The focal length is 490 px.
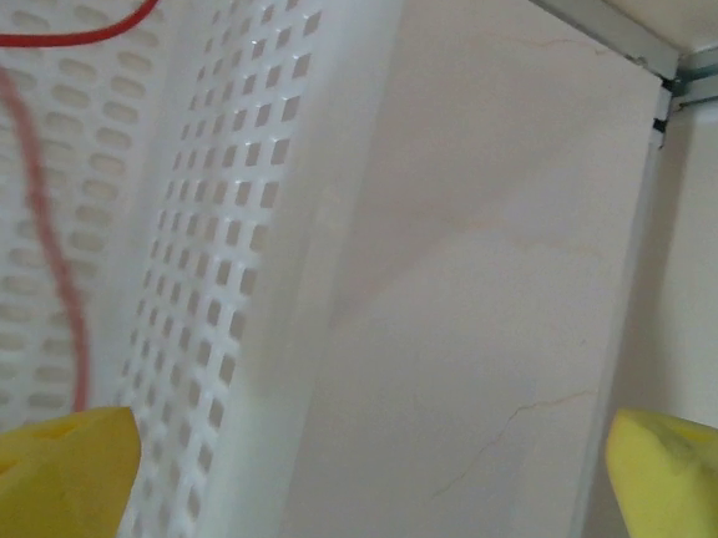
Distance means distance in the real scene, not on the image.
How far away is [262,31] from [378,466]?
0.196m

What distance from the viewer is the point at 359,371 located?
9.04 inches

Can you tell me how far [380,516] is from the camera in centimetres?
24.1

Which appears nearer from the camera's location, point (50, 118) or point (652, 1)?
point (50, 118)

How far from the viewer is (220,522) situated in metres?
0.100

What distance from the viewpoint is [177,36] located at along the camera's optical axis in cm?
17.0

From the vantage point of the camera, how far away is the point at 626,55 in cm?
29.7

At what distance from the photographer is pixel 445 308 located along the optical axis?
0.810 feet

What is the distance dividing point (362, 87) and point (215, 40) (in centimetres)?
8.1

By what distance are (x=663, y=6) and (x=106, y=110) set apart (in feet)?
1.060

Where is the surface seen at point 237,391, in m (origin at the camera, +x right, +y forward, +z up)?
(-0.025, 0.100, -0.025)

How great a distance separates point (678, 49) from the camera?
0.331 meters

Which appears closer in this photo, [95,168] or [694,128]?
[95,168]

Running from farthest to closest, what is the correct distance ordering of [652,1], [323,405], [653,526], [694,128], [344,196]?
[694,128] → [652,1] → [323,405] → [344,196] → [653,526]

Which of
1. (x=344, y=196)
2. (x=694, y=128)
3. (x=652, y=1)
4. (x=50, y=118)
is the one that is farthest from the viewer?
(x=694, y=128)

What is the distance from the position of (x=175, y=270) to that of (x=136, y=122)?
0.198 ft

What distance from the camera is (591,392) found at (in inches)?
11.81

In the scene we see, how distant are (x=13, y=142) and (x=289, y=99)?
108mm

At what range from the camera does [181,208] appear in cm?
15.4

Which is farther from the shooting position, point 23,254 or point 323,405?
point 323,405

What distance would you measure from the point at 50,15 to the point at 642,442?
0.203 m

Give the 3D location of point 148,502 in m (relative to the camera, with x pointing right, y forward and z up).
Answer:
(-0.055, 0.129, -0.061)

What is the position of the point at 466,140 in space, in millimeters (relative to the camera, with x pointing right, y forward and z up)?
(54, 244, 65)
